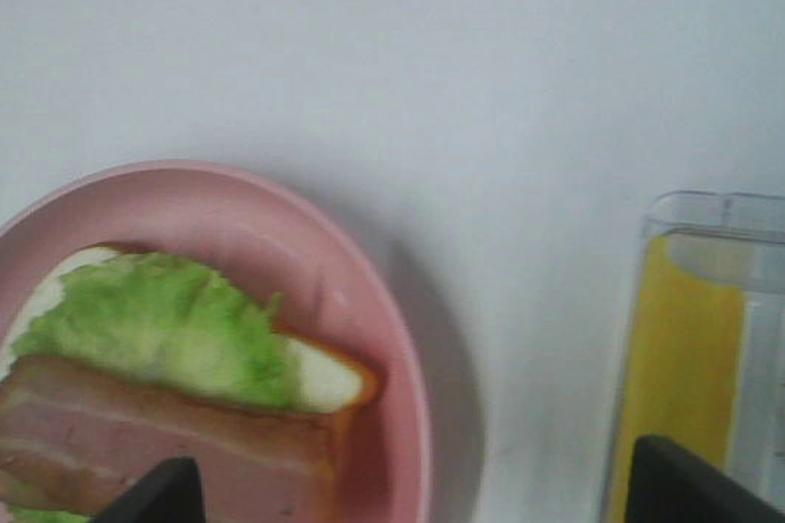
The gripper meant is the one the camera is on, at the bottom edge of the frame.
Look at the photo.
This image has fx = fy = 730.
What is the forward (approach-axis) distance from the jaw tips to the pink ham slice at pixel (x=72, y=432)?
That'd be 11.9 centimetres.
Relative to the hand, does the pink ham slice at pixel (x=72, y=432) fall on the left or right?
From what I can see, left.
